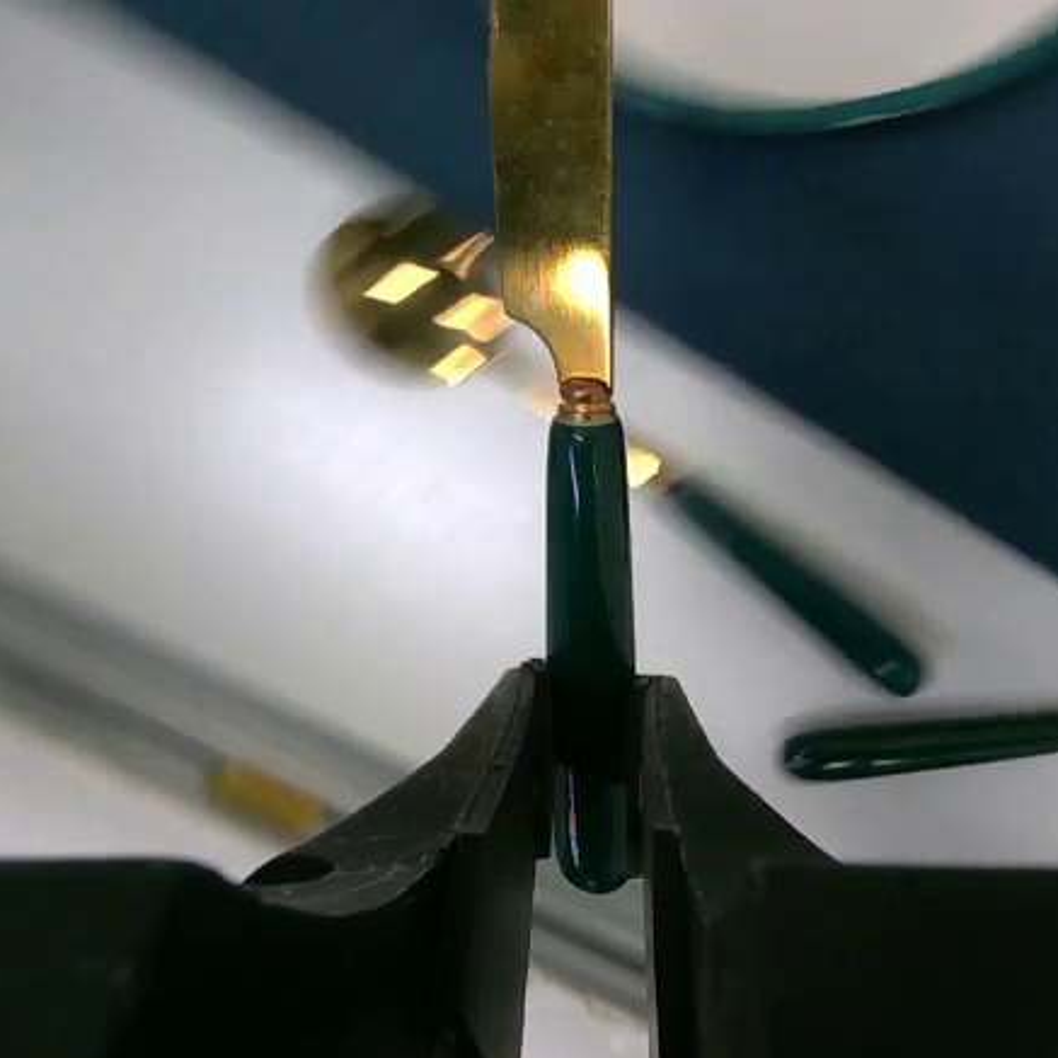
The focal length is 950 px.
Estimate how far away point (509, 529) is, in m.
0.26
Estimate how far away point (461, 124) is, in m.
0.21
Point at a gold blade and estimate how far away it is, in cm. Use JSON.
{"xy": [548, 42], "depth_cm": 10.8}
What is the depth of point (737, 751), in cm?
27.4
